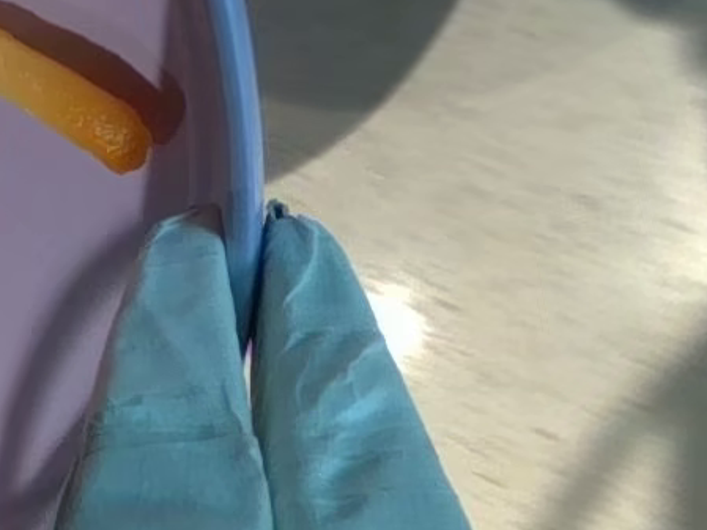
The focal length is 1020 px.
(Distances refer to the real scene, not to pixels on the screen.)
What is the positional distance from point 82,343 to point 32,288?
1.3 centimetres

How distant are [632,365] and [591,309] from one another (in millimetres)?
16

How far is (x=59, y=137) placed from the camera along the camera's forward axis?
5.85 inches

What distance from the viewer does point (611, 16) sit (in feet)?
0.748

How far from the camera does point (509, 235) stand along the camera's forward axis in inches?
9.91

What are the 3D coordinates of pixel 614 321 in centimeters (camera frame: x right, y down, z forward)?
(5.8, 1.3, 25.0)

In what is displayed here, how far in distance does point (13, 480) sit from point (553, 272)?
0.137m

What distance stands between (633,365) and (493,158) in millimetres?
58

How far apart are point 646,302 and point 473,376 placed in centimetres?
4.5

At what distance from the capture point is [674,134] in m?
0.232

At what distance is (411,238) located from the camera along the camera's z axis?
26.0 centimetres

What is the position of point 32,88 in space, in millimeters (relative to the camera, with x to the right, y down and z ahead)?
(-44, -25, 137)

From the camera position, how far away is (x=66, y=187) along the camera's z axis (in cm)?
15.0

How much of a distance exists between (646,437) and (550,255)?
0.161ft

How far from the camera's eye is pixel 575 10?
230 millimetres

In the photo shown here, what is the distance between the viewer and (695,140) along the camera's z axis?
231 mm

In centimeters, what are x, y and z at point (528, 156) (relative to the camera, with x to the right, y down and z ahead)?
(3.7, -2.4, 24.4)

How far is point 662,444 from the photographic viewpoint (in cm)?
25.5
